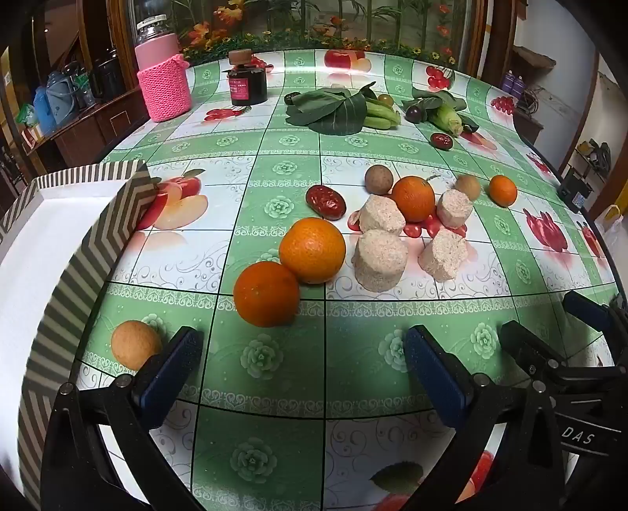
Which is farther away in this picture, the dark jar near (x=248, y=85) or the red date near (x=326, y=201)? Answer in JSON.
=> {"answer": "dark jar"}
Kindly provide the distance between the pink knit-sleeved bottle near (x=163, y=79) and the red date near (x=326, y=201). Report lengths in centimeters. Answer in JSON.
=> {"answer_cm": 32.8}
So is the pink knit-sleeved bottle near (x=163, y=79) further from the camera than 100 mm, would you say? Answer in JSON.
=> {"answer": true}
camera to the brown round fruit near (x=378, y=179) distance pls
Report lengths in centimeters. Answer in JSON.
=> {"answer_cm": 16.0}
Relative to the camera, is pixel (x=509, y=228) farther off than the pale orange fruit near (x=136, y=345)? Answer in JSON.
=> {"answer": true}
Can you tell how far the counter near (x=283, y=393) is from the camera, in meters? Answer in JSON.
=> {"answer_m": 0.096}
